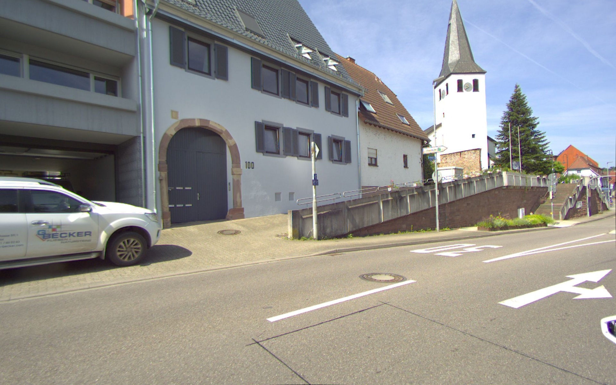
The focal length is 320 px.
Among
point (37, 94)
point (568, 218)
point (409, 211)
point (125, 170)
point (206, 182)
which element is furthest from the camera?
point (568, 218)

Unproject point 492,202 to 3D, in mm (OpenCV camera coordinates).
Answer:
(15662, 649, 27212)

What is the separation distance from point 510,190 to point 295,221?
29.2 m

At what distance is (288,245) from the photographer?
941cm

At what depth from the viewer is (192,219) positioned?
12772 millimetres

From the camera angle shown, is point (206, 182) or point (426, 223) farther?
point (426, 223)

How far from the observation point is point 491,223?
62.5 ft

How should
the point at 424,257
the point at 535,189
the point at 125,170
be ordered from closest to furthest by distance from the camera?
the point at 424,257 < the point at 125,170 < the point at 535,189

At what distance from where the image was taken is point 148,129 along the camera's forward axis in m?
11.0

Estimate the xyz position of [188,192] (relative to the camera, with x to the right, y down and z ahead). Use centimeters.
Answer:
(-488, -8, 1266)

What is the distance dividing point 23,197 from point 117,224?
1601 millimetres

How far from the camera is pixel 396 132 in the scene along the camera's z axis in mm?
24917

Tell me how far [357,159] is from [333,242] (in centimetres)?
1116

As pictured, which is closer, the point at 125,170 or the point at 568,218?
the point at 125,170

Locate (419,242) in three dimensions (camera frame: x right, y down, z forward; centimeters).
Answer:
(407, 171, 1175)

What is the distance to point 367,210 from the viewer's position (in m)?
13.8

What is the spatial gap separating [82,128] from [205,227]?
188 inches

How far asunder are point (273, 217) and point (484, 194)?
19.7 meters

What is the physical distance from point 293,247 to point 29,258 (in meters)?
5.80

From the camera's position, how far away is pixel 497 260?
304 inches

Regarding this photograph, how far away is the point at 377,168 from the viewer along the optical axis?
2245 cm

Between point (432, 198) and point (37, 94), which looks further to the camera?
point (432, 198)

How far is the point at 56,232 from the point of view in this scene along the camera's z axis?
6082mm
